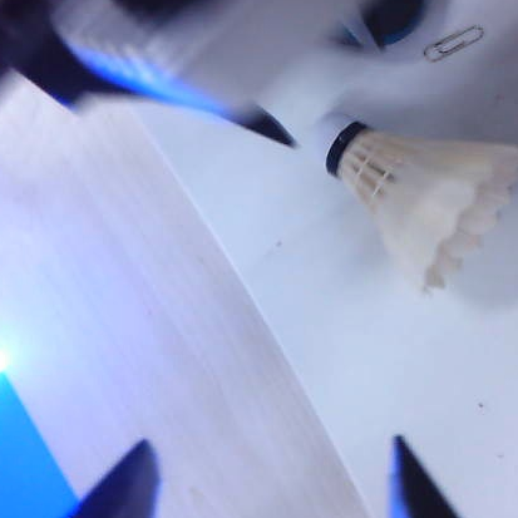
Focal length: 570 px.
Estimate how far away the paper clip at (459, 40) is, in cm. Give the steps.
Physical span ≈ 3.0 cm
Opposite edges: (424, 58), (482, 29)
Apparent span = √((482 - 424)² + (58 - 29)²) = 65 px
Distance from the camera = focal length × physical span / apparent span = 570 × 3.0 / 65 = 26.3 cm
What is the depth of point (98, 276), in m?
0.328
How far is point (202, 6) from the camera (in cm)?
7.4
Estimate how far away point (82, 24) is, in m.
0.125
